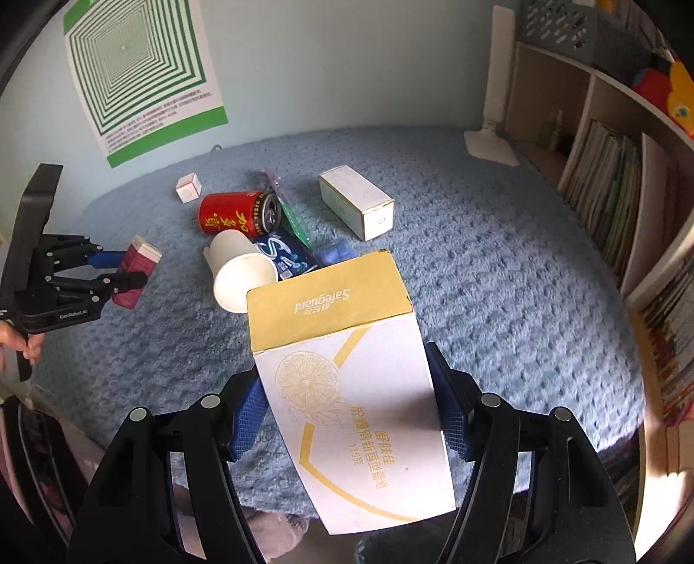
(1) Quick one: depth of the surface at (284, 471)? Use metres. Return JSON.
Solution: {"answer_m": 0.190}
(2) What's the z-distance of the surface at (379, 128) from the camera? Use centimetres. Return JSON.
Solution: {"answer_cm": 54.9}
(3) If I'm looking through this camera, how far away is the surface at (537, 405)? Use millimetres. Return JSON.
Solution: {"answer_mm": 196}
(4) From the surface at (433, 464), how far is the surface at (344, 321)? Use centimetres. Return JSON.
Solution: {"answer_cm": 6.5}
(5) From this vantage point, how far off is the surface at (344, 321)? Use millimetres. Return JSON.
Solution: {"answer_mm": 86}
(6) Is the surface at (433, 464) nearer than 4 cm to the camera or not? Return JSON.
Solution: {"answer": false}
